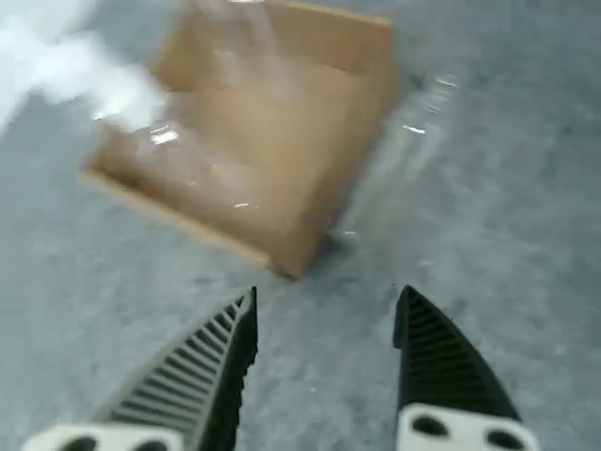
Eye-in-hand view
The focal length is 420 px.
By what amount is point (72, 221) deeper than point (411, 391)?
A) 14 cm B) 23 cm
B)
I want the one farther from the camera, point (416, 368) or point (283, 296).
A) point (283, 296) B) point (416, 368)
A)
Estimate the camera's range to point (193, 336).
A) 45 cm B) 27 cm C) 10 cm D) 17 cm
C)
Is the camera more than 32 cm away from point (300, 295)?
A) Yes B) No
B)
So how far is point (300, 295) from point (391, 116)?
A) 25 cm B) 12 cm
B)
